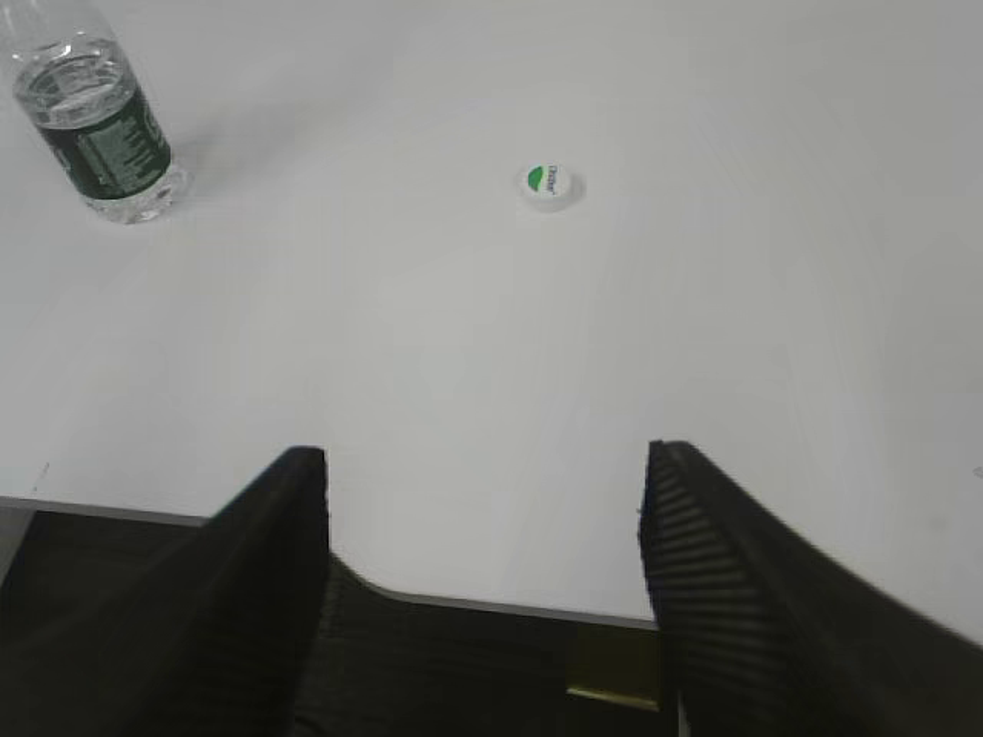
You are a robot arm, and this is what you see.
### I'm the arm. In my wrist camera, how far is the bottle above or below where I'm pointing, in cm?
up 3.0

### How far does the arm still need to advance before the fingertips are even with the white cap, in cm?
35.0

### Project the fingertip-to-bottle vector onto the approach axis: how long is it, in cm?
31.4

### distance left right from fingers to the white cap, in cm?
right 4.2

